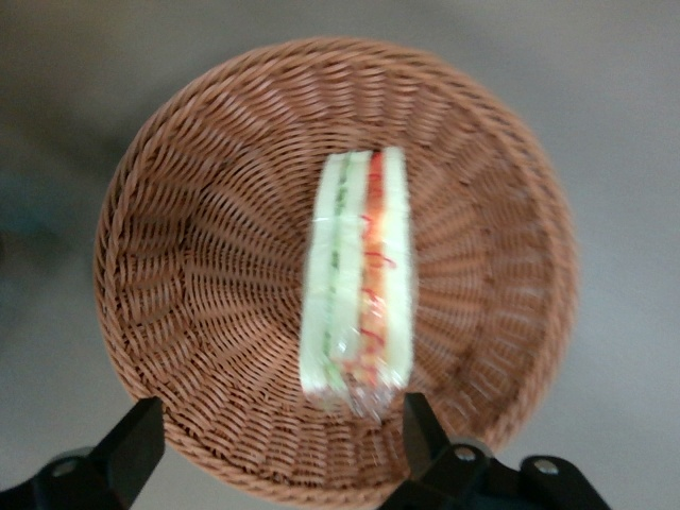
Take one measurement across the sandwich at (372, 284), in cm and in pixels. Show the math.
Actual size ~ 5.4 cm
Edges: (303, 283), (413, 285)
Apparent size = sqrt((413 - 303)**2 + (285 - 283)**2) = 110 px
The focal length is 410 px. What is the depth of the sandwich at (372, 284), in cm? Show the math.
Depth = focal length * actual size / apparent size = 410 * 5.4 / 110 = 20.1 cm
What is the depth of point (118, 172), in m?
0.238
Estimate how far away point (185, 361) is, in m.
0.291
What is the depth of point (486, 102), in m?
0.227
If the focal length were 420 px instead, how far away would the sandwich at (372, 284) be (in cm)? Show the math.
Depth = focal length * actual size / apparent size = 420 * 5.4 / 110 = 20.6 cm
